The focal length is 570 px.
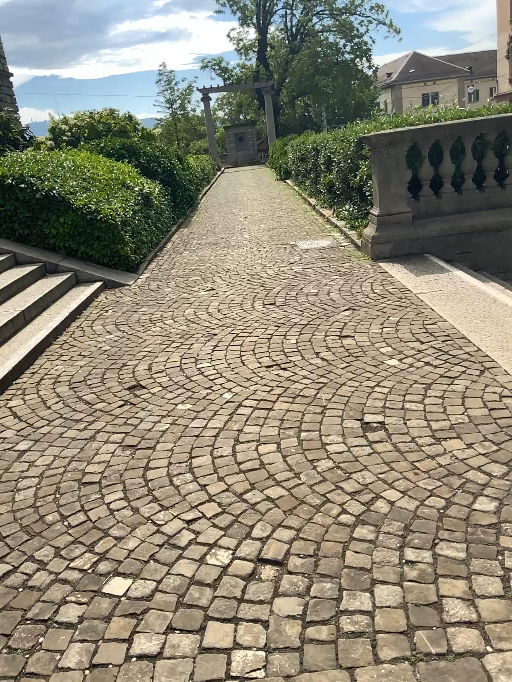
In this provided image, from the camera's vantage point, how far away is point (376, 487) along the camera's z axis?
244cm

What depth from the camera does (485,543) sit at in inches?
79.9

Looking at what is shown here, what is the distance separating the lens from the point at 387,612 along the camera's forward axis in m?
1.79

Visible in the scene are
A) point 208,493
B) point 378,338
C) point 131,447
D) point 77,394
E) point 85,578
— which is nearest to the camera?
point 85,578

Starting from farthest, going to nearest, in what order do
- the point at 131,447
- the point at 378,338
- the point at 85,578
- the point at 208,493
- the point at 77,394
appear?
1. the point at 378,338
2. the point at 77,394
3. the point at 131,447
4. the point at 208,493
5. the point at 85,578

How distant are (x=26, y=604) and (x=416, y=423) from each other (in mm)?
1954

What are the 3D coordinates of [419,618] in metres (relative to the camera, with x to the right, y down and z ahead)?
(0.51, 0.88, 1.76)

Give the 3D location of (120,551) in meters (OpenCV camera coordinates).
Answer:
(-0.53, 0.86, 2.24)

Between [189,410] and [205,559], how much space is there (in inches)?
53.7

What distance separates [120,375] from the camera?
417 centimetres

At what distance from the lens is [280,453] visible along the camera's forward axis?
2.81 metres

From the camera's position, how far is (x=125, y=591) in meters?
2.03

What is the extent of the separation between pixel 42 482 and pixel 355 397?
5.77ft

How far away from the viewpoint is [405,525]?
2178 millimetres

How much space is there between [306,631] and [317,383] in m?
1.92

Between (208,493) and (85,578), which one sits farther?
(208,493)

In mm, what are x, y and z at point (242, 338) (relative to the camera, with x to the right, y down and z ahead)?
(-98, 39, 4578)

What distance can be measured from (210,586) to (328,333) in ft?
8.86

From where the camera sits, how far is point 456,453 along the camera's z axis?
262cm

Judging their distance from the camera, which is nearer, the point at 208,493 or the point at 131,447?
the point at 208,493

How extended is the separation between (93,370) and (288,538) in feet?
8.63

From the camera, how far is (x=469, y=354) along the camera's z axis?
3713 mm
